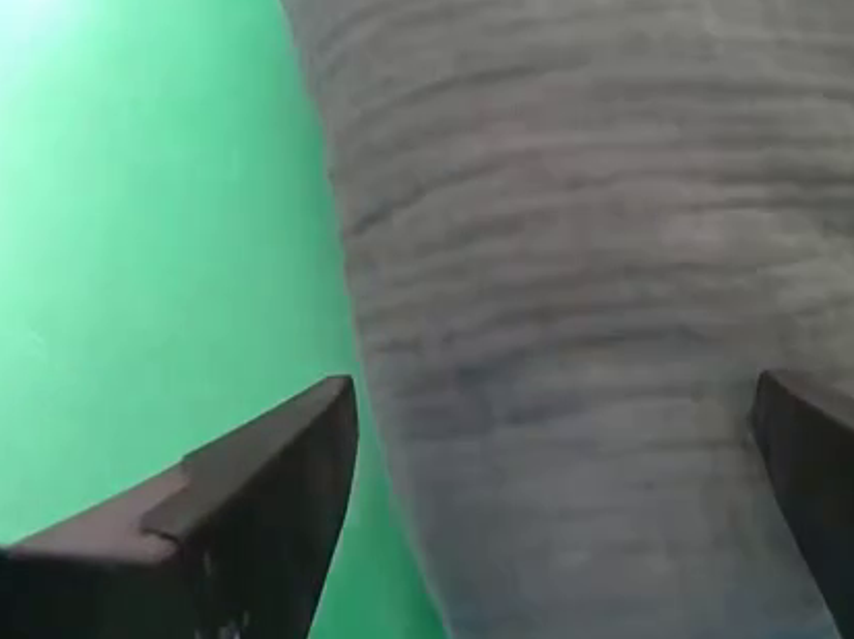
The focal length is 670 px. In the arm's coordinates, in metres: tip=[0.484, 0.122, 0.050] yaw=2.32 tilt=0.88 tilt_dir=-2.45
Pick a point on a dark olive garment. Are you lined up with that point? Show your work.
Dark olive garment: pixel (658, 305)
Where the gripper would land, going straight down: (553, 414)
Gap right in the picture ~ 0.016 m
Gap up in the picture ~ 0.016 m
Picture right, in the arm's axes = (cos(yaw), sin(yaw)) = (cos(2.32), sin(2.32)) = (-0.681, 0.732)
Picture up, in the arm's axes = (-sin(yaw), cos(yaw)) = (-0.732, -0.681)
Move = gap right * picture right + gap up * picture up = 0.016 * (-0.681, 0.732) + 0.016 * (-0.732, -0.681) = (-0.023, 0.001) m
Target = tip + move = (0.484, 0.122) + (-0.023, 0.001) = (0.461, 0.123) m
Distance to move = sqrt((-0.023)**2 + 0.001**2) = 0.023 m
Lined up (within 0.02 m)? 0.023 >= 0.02, so no
